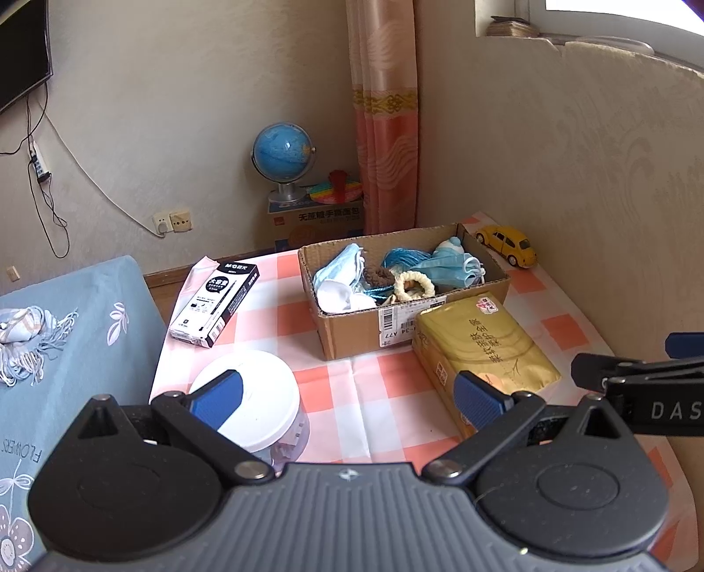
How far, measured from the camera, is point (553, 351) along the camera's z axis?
337 millimetres

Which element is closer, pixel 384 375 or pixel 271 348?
pixel 384 375

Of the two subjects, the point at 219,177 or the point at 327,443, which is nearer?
the point at 327,443

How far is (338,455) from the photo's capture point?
10.79 inches

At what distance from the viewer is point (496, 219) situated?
1.917 ft

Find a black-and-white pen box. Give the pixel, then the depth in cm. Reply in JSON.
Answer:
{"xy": [216, 303], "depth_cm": 41.8}

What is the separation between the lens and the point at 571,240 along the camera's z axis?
0.390 meters

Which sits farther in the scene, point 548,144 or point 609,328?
point 548,144

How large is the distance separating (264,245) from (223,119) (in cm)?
57.7

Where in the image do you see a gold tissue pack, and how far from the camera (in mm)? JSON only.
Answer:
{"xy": [484, 347], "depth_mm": 280}

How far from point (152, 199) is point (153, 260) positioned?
299mm

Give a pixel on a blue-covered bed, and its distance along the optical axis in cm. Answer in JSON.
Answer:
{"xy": [92, 367], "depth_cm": 54.7}

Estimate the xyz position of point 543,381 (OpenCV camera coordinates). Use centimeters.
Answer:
(17.2, 7.6, 24.7)

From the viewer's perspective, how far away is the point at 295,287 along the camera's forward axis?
46.1cm

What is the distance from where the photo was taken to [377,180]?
88.7cm

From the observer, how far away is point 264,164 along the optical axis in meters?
1.014

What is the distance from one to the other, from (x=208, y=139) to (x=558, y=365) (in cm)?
126.9

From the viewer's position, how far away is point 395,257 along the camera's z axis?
43.9 centimetres

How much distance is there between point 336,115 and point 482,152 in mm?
747

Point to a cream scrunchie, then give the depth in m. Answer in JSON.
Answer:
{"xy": [413, 284], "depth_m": 0.378}

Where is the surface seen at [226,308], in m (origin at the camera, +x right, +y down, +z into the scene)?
(-0.161, 0.018, 0.413)

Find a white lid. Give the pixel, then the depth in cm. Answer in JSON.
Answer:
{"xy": [253, 396], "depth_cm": 25.0}

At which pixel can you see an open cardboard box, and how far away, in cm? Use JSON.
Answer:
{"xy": [352, 331], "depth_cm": 32.9}
